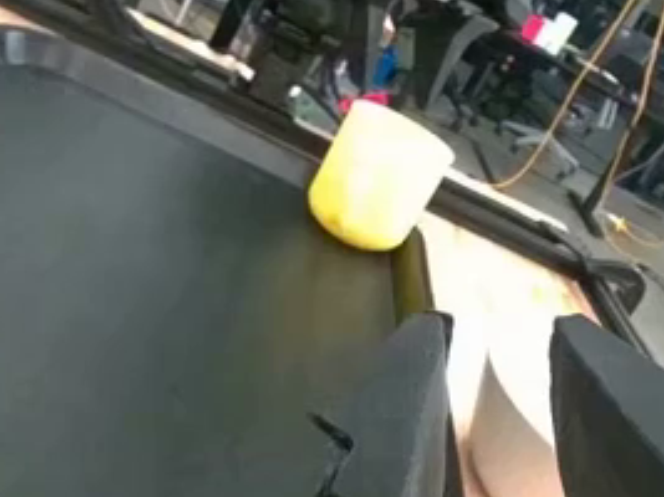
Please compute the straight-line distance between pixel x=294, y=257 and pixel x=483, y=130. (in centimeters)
approximately 392.4 centimeters
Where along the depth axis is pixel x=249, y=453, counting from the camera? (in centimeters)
approximately 36.7 centimeters
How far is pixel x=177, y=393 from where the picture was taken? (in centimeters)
approximately 38.2 centimeters
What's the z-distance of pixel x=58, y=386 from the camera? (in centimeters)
approximately 35.1 centimeters
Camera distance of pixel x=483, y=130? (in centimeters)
approximately 433.2 centimeters
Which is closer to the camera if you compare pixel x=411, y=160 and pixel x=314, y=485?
pixel x=314, y=485
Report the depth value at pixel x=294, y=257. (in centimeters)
approximately 55.7 centimeters
